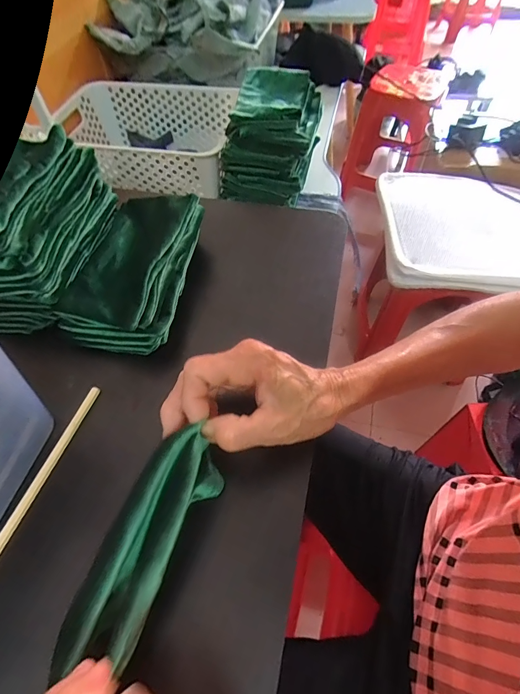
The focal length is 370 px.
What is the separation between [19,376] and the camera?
0.270m

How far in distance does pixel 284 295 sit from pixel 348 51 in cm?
88.7

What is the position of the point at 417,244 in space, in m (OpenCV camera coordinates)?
(0.404, -0.262, 0.937)

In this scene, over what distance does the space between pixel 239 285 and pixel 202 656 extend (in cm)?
32.9

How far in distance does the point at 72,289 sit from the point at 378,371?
11.36 inches

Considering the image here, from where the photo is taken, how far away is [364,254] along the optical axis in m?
1.536

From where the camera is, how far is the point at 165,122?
0.715m

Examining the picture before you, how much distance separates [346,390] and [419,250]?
2.676ft

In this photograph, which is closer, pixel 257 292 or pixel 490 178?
pixel 257 292

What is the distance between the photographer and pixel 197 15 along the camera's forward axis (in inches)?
27.43

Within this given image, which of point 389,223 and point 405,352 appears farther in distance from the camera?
point 389,223

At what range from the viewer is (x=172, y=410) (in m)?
0.256

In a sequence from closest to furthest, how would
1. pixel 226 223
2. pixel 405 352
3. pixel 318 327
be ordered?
pixel 405 352, pixel 318 327, pixel 226 223

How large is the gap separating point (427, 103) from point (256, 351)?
1472 millimetres

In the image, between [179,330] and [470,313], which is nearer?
[470,313]

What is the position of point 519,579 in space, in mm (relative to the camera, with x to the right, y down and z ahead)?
(191, 171, 269)

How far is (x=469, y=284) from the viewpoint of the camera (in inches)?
30.55

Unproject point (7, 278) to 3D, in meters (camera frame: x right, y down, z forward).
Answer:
(-0.229, -0.062, 0.331)

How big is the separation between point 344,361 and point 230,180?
2.703 feet

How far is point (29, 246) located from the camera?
1.078 feet

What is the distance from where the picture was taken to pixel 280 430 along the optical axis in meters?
0.238

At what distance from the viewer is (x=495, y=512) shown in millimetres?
365

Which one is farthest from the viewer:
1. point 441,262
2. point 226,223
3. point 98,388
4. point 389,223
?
point 441,262
